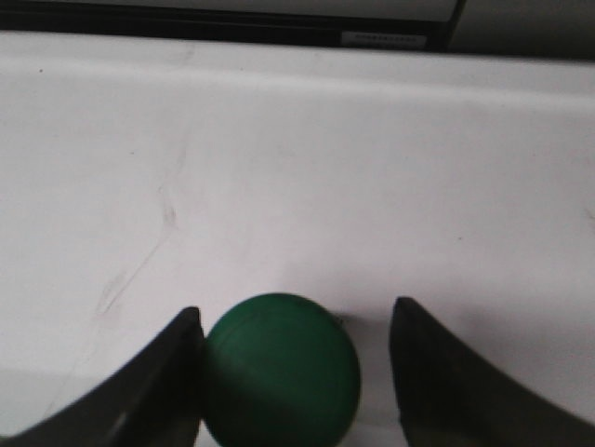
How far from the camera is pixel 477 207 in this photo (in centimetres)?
19.0

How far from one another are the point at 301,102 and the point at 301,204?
1.88 inches

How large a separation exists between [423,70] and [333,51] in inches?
1.65

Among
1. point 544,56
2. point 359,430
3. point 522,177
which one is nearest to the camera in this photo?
point 359,430

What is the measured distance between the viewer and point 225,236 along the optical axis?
0.192 m

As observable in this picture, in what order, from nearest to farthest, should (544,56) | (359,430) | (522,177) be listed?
1. (359,430)
2. (522,177)
3. (544,56)

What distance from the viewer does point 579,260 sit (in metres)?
0.182

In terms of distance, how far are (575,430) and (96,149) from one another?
0.200 m

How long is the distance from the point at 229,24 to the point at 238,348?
0.167m

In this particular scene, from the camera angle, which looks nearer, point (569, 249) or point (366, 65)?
point (569, 249)

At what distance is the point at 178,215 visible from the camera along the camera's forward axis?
7.71 inches

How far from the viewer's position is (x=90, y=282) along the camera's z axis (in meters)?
0.190

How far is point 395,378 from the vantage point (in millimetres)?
112

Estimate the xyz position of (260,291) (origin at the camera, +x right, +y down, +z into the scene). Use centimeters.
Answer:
(-1.4, 3.2, 18.5)

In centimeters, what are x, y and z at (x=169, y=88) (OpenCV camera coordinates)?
(-5.8, -5.7, 21.2)

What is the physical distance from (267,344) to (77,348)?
0.112m

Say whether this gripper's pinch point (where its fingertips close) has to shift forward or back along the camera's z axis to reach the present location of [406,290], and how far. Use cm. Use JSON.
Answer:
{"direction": "forward", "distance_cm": 6.6}

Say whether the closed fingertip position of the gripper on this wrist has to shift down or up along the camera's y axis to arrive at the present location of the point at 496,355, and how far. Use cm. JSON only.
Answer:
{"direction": "down", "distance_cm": 2.2}

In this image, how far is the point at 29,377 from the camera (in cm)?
18.0

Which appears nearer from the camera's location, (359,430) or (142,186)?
(359,430)

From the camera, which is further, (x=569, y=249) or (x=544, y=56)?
(x=544, y=56)

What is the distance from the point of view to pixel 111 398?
7.5 cm

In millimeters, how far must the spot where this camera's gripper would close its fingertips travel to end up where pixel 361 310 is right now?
69

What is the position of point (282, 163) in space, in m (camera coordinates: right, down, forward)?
(-0.005, -0.022, 0.200)

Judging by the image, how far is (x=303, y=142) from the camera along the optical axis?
202mm

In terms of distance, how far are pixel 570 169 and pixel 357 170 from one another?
0.088 metres

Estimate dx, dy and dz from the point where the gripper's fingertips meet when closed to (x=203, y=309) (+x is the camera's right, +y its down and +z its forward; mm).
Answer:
(-40, 7, 68)
